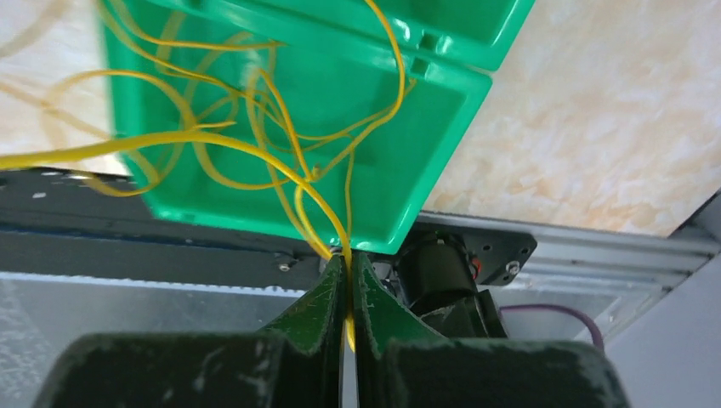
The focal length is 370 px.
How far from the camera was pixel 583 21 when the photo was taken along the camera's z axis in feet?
0.734

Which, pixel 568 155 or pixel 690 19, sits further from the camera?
pixel 568 155

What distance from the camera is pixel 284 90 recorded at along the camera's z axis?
0.233 meters

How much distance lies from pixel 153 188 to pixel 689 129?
0.383m

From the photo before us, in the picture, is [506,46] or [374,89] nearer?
[506,46]

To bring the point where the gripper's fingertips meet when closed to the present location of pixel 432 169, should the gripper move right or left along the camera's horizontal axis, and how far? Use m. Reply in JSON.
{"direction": "right", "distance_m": 0.041}

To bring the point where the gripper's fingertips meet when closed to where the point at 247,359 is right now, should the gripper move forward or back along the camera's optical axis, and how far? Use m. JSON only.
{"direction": "back", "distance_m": 0.117}

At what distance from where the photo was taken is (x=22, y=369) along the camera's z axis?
42.9 centimetres

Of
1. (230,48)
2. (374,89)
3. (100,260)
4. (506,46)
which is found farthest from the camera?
(100,260)

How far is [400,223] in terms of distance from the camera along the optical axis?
217mm

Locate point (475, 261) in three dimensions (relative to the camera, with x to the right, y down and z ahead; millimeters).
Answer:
(113, 54, 362)

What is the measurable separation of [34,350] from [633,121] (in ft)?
2.053

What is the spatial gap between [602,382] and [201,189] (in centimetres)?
21.0

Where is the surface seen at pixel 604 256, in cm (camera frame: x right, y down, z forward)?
(25.4, 5.2, 38.0)

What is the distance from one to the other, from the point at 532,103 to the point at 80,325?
0.478 meters

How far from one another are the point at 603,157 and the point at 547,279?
6.02 inches

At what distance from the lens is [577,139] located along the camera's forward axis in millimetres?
282

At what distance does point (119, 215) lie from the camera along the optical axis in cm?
29.3

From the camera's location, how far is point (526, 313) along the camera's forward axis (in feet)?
1.424

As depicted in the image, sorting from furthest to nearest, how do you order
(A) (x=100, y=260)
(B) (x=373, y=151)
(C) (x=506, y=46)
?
(A) (x=100, y=260) > (B) (x=373, y=151) > (C) (x=506, y=46)

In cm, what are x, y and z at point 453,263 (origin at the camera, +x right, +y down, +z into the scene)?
(7.6, 4.7, 30.3)

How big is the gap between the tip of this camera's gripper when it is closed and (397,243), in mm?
86

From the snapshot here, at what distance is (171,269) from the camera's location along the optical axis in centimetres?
33.5

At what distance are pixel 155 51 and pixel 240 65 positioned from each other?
0.047m

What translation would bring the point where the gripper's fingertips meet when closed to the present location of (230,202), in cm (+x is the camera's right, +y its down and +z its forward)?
(-7.0, -2.3, 6.0)

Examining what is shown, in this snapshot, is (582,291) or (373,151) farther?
(582,291)

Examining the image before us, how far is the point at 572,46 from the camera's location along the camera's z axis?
0.233 m
